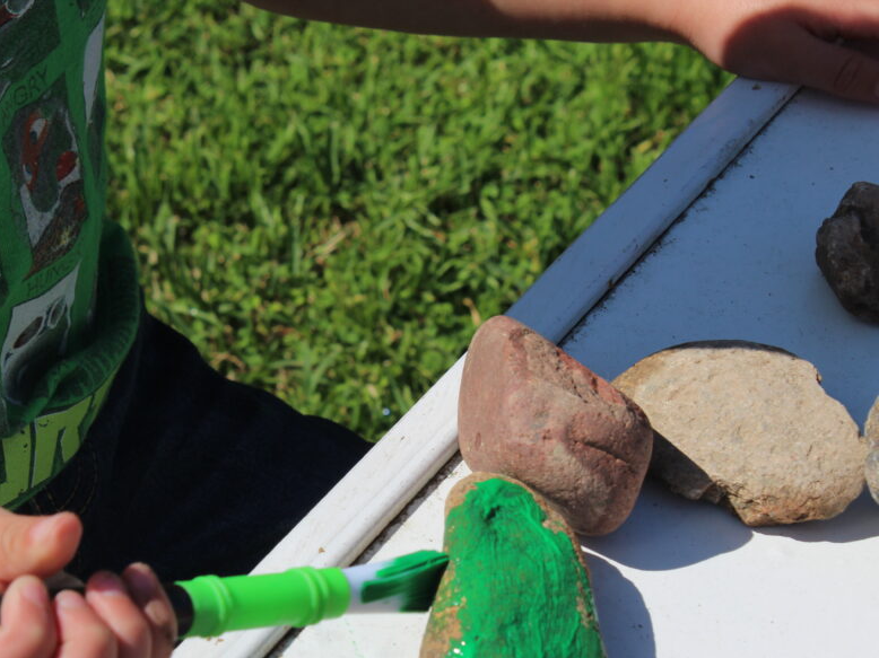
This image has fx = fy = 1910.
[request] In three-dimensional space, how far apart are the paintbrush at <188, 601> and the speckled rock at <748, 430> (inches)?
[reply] 8.5 in
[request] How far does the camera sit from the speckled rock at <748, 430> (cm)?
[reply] 62.7 cm
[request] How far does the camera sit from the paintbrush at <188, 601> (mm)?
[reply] 513 mm
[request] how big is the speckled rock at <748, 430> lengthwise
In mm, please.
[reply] 86 mm
